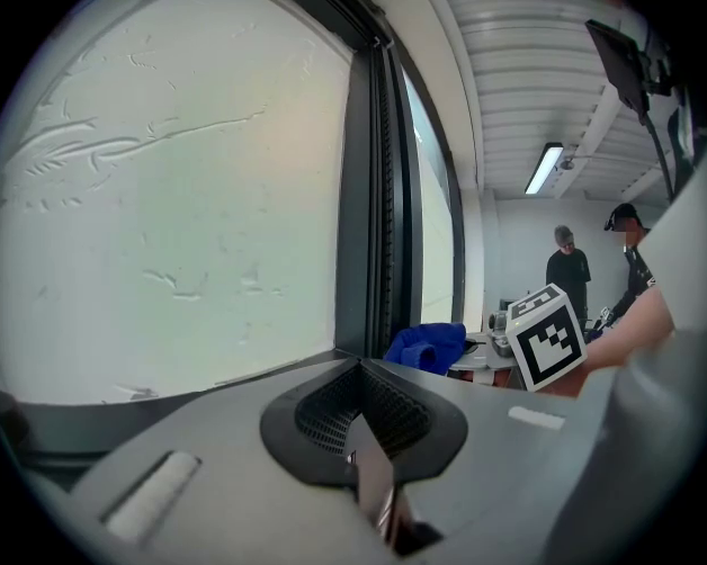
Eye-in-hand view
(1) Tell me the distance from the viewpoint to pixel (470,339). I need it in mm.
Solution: 185 mm
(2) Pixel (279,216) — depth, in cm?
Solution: 17.6 cm
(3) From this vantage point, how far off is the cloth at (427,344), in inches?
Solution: 6.2 in
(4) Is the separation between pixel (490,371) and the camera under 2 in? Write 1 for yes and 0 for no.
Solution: 0
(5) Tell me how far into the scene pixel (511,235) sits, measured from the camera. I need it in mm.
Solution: 2331 mm
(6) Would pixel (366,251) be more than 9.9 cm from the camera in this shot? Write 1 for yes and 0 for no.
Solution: 1
